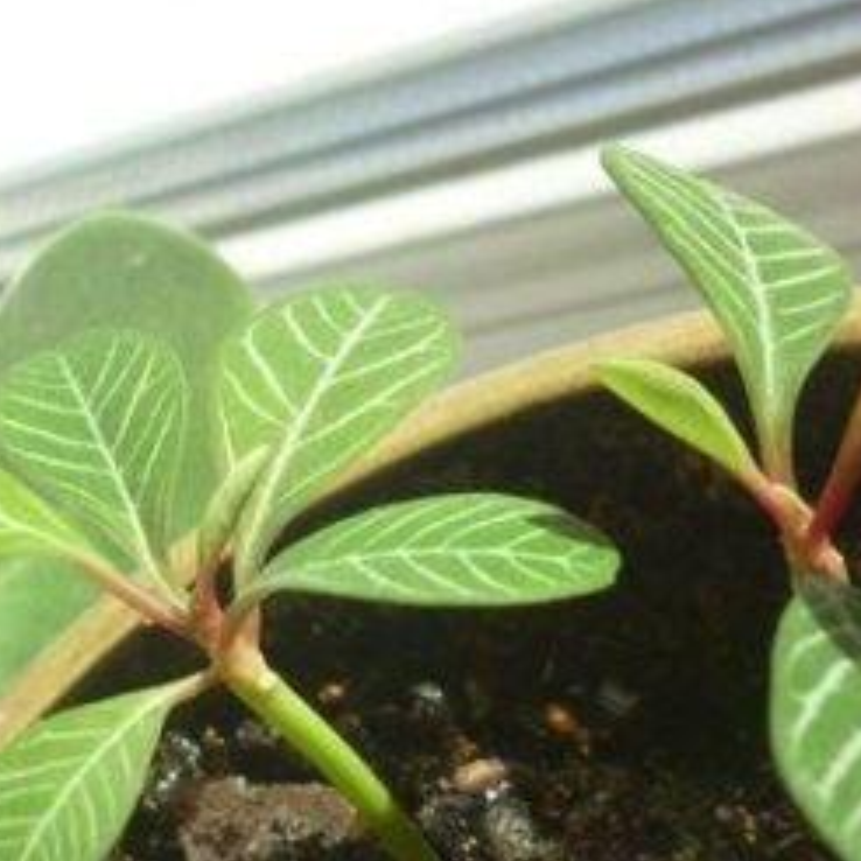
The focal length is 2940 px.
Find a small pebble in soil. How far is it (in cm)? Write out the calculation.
Location: (260, 827)
Endpoints: (180, 834), (355, 813)
Span in the image = sqrt((355 - 180)^2 + (834 - 813)^2) = 176 px
Actual span ≈ 1.8 cm
Distance = focal length * actual span / span in the image = 2940 * 1.8 / 176 = 30.1 cm
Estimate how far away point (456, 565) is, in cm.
25.4
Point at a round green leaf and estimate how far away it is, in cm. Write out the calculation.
Location: (449, 554)
Endpoints: (264, 568), (614, 551)
Span in the image = sqrt((614 - 264)^2 + (568 - 551)^2) = 350 px
Actual span ≈ 3.1 cm
Distance = focal length * actual span / span in the image = 2940 * 3.1 / 350 = 26.0 cm
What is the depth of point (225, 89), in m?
0.440
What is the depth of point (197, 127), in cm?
44.3
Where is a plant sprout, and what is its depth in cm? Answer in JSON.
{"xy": [134, 526], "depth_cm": 28.0}
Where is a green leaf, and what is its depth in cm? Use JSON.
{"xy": [22, 330], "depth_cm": 34.0}
